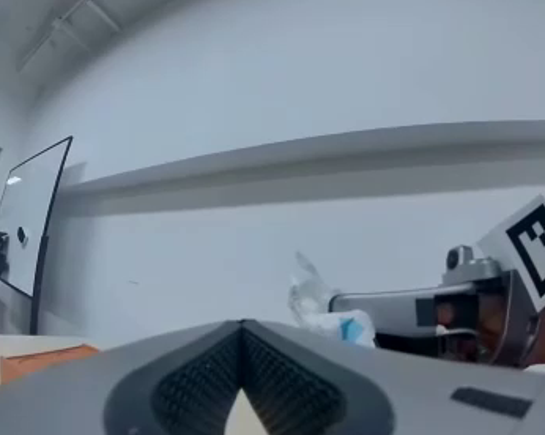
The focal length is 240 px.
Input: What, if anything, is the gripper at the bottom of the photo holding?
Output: Nothing visible
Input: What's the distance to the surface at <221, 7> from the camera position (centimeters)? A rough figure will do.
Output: 113 cm.
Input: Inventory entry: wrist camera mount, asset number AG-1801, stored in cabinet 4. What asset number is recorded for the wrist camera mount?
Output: AG-1801
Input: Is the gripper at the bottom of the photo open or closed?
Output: The gripper appears closed, with its fingertips meeting.
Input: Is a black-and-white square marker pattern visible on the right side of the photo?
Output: Yes, it is partly visible.
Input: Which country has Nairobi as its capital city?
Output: Kenya
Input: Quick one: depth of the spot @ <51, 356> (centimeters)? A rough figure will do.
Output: 38 cm.
